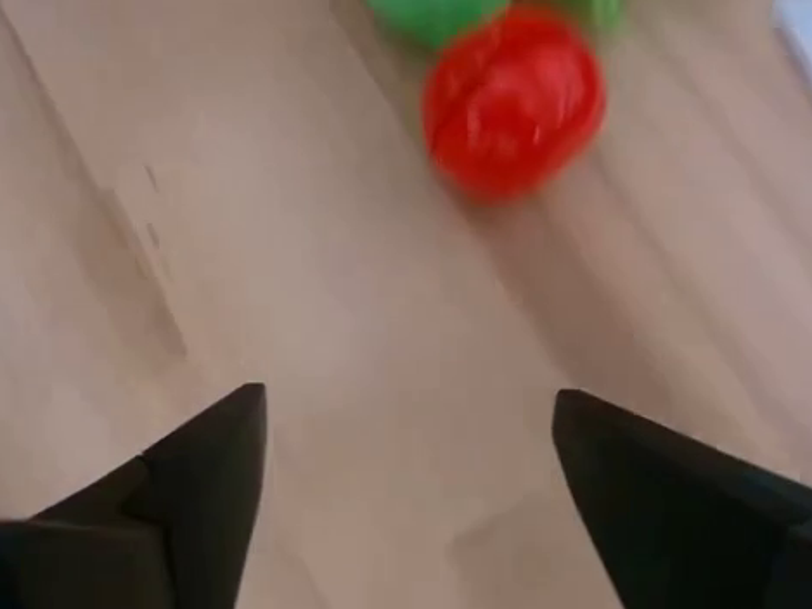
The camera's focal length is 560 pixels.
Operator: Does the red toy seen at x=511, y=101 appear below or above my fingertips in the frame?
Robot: above
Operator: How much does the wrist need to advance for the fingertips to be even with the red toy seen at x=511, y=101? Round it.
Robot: approx. 3 inches
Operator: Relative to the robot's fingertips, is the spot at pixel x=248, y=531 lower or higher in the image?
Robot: lower
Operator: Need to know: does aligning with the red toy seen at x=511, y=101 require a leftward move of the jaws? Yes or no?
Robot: no
